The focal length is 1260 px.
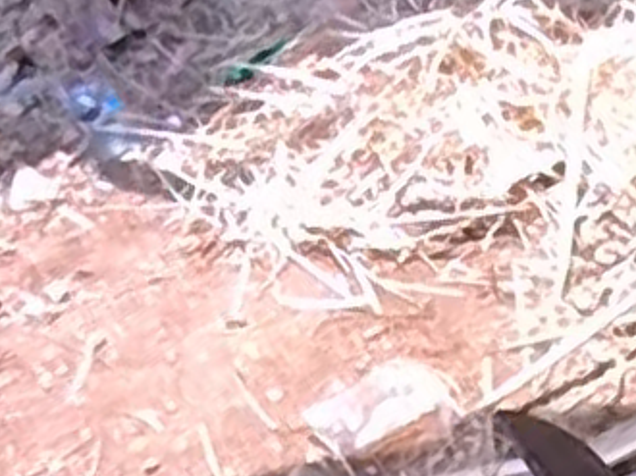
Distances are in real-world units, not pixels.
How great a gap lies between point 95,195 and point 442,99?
0.396 metres

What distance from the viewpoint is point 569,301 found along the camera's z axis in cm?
120.4

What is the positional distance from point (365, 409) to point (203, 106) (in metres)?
0.526

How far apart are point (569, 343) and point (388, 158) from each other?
0.993 feet

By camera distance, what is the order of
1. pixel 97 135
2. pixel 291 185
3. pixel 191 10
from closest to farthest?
pixel 291 185 → pixel 97 135 → pixel 191 10

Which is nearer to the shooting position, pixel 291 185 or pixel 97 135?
pixel 291 185

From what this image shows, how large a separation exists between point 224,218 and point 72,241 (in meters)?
0.165

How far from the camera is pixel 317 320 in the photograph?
1.208 metres

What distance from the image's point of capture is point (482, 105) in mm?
1337

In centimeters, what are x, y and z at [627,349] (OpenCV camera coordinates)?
(28.4, 10.2, 113.5)

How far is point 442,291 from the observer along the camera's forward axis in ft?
4.063

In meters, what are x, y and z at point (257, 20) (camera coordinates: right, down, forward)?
(-0.076, -0.278, 1.655)

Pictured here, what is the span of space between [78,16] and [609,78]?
0.704 metres

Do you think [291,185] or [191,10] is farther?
[191,10]

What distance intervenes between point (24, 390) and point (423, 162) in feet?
1.504

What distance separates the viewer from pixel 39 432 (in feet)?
3.743

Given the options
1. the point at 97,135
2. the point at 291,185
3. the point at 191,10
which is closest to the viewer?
the point at 291,185

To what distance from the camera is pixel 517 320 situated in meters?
1.188

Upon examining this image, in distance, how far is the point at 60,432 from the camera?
1135mm

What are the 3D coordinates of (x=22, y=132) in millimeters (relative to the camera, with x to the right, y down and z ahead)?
(-341, -121, 1516)

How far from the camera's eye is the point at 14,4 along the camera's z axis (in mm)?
1716

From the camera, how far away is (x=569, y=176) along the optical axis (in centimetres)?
127.4
